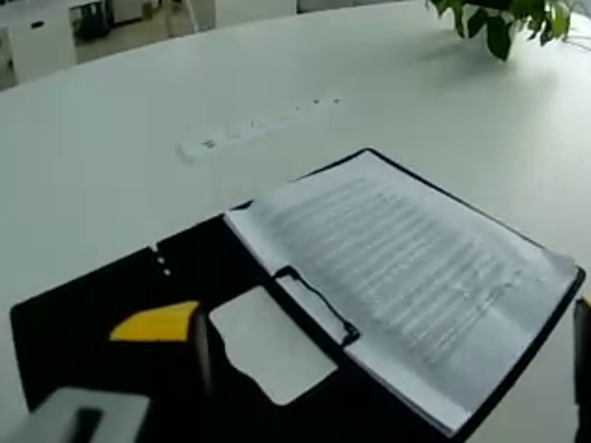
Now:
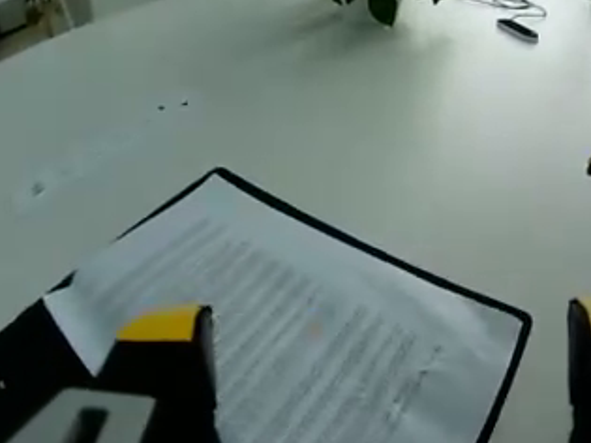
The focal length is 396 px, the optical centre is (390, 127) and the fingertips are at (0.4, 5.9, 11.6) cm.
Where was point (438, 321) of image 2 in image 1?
[520, 257]
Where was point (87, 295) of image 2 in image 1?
[263, 215]
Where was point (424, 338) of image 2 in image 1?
[510, 264]
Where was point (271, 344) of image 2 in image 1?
[408, 255]
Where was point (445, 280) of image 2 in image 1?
[526, 237]
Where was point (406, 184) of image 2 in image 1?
[508, 177]
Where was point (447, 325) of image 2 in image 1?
[526, 260]
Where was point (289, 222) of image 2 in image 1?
[425, 187]
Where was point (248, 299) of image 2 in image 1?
[394, 227]
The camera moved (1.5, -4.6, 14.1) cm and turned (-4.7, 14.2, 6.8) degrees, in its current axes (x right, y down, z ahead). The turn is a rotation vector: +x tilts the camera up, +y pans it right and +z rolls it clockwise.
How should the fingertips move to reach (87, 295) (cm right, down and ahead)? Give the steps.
Match in image 1: (263, 215)
Lens distortion: too large to triangulate
Estimated depth ≈ 20.9 cm
Right of the camera ≈ -22.5 cm
Down from the camera ≈ 12.5 cm
Offset = (right, down, depth) − fingertips = (-22.5, 12.5, 20.9) − (0.4, 5.9, 11.6) = (-22.9, 6.6, 9.3) cm
If I closed now, would that point be between the fingertips? no
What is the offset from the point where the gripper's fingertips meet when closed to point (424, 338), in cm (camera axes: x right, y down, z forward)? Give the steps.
Match in image 1: (510, 264)
Lens distortion: too large to triangulate
Estimated depth ≈ 23.0 cm
Right of the camera ≈ 2.2 cm
Down from the camera ≈ 13.6 cm
Offset = (right, down, depth) − fingertips = (2.2, 13.6, 23.0) − (0.4, 5.9, 11.6) = (1.8, 7.7, 11.4) cm
If I closed now, would that point be between the fingertips? no
